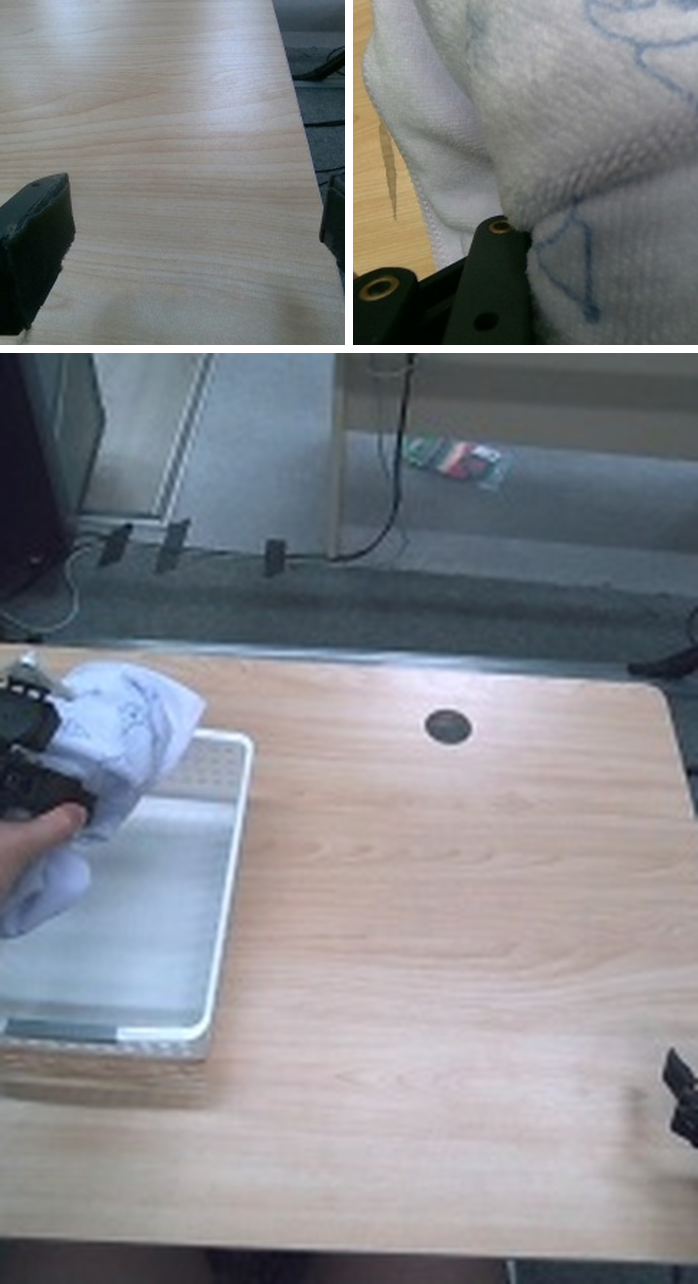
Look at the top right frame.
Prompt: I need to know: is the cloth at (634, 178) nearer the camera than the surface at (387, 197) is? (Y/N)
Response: Y

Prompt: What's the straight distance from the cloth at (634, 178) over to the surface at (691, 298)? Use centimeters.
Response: Straight line: 2.7 centimeters.

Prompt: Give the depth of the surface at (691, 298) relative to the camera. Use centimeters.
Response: 5.6 centimeters, roughly.

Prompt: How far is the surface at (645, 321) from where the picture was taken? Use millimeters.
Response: About 57 millimeters.

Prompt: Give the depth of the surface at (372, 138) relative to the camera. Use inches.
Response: The camera is 11.3 inches from the surface at (372, 138).

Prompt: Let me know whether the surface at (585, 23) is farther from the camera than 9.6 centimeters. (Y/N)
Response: N

